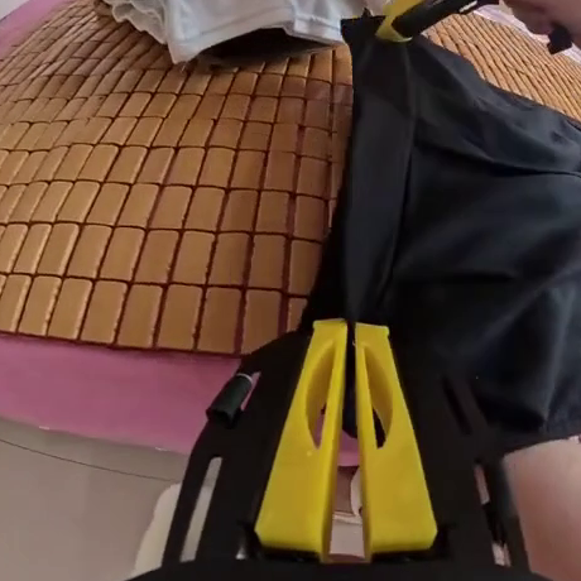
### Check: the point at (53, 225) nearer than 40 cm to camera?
yes

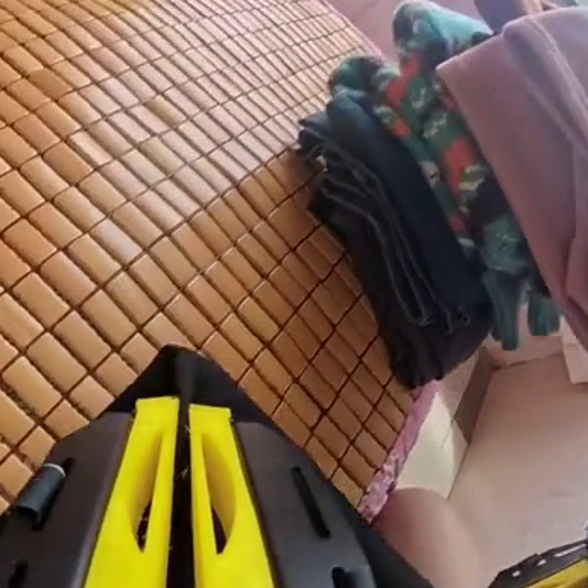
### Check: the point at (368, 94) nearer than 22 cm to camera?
no

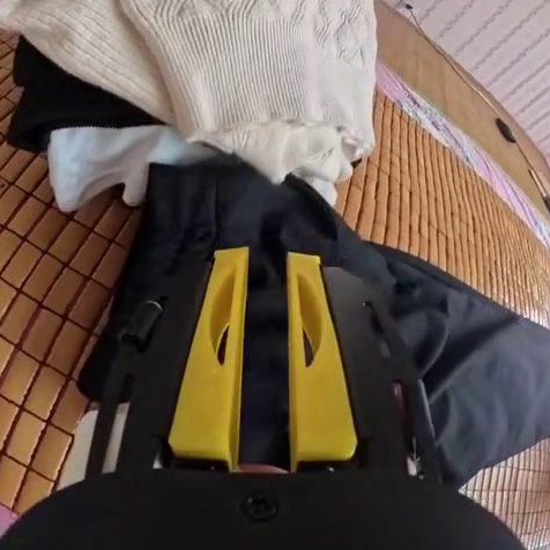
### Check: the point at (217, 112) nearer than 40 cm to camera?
yes

